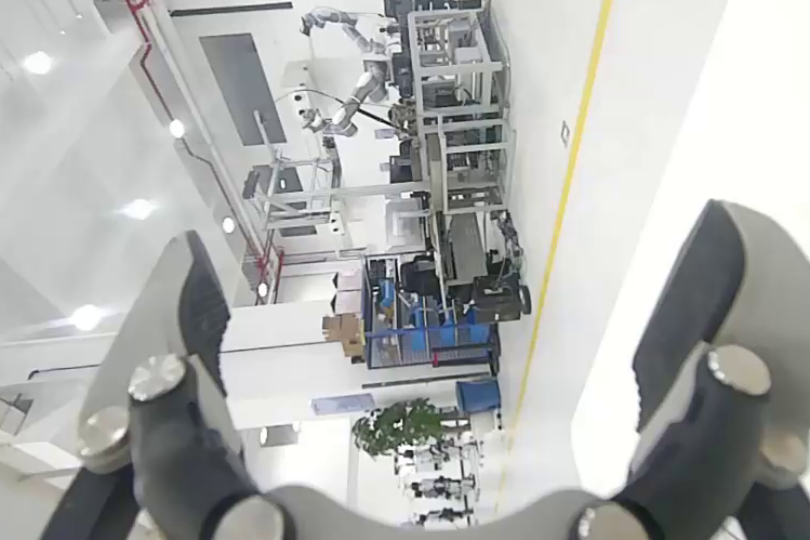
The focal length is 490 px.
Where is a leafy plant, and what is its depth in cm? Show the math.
Location: (411, 421)
Endpoints: (353, 441), (439, 413)
Apparent span = √((439 − 353)² + (441 − 413)²) = 90 px
Physical span ≈ 114.3 cm
Distance = focal length × physical span / apparent span = 490 × 114.3 / 90 = 622.3 cm
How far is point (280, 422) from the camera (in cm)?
583.7
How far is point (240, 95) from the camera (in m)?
6.520
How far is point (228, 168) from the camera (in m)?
6.733
